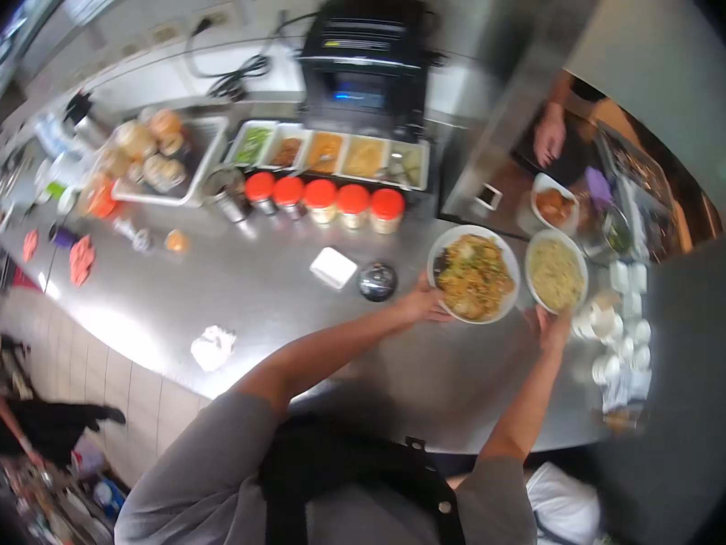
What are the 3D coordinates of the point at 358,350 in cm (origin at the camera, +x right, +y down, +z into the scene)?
(-0.7, 11.7, 40.8)

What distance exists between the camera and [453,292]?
0.549m

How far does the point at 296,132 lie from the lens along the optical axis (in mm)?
597

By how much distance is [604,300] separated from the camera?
0.515 metres

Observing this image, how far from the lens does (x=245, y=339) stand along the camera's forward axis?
0.562 metres

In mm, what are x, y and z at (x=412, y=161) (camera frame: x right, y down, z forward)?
(117, -257, 608)

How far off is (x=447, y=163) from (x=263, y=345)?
592mm

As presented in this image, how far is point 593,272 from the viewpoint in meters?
0.670

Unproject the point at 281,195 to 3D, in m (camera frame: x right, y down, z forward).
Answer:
(-0.172, -0.162, 0.555)

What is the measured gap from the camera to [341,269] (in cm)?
56.4

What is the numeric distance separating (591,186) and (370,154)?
0.709m

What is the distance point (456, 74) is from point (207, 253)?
0.701 metres

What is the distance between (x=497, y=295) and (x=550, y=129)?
0.476 metres

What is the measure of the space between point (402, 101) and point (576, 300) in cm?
59.7

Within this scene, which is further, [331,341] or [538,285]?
[538,285]

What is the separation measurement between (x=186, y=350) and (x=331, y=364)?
0.403m

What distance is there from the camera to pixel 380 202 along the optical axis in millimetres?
537

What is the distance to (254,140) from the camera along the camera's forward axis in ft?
1.970

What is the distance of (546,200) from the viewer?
58.1 cm
